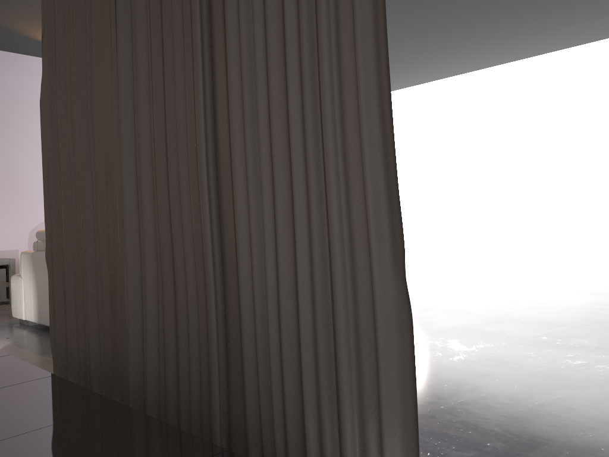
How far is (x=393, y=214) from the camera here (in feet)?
3.56

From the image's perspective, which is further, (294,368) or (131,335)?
(131,335)

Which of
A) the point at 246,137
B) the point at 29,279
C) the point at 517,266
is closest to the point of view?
the point at 246,137

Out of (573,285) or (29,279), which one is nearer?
(29,279)

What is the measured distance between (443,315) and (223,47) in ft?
11.1

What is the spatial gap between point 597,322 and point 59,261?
3508 mm

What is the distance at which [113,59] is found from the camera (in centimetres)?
192

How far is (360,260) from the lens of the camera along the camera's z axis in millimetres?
1156

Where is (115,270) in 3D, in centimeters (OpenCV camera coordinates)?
(-70, 25, 195)

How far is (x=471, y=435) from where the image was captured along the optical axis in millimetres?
1958

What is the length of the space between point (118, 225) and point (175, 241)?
1.18ft

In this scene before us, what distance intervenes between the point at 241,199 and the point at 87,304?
103 centimetres

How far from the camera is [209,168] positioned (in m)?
1.56

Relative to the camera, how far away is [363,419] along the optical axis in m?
1.15

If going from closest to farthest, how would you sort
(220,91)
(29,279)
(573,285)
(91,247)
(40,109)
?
(220,91) → (91,247) → (40,109) → (29,279) → (573,285)

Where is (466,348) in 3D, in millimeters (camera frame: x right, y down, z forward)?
(982, 887, 3191)

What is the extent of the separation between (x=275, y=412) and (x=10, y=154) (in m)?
6.09

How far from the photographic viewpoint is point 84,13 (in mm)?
2119

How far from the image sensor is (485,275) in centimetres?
675

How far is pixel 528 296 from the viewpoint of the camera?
16.5ft

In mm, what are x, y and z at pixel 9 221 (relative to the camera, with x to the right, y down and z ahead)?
(-3471, 226, 6192)

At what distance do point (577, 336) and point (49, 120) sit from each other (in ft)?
10.8

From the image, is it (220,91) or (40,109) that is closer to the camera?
(220,91)
